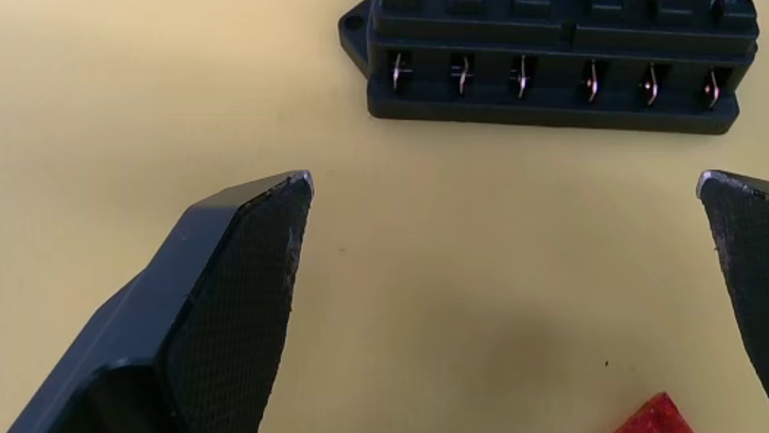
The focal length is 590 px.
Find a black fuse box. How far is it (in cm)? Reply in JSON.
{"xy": [453, 40], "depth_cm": 14.8}
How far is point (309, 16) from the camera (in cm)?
18.0
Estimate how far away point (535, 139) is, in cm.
16.0
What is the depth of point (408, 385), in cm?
11.8
